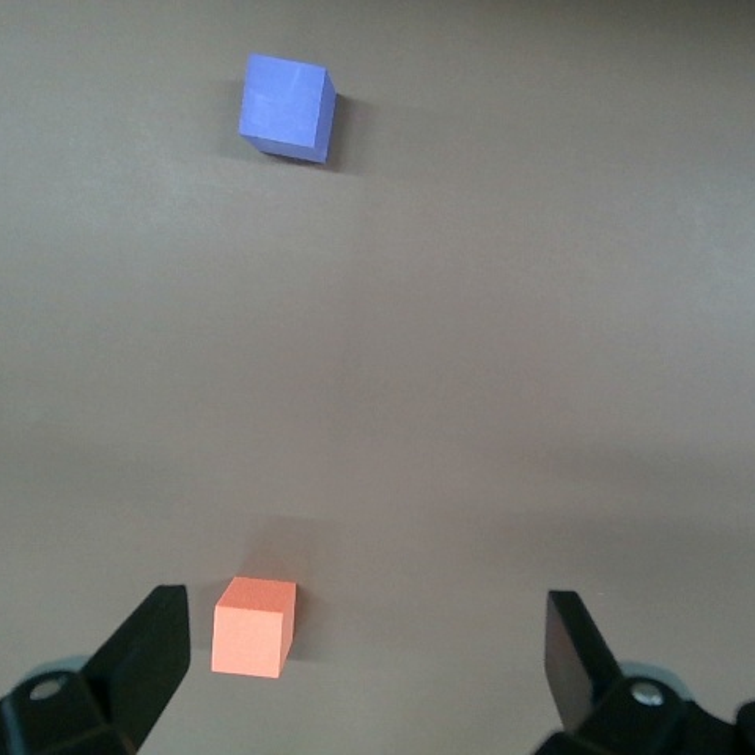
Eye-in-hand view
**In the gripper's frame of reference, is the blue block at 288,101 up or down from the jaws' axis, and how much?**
Go 23.6 cm up.

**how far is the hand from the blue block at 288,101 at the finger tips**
That's about 41.1 cm.

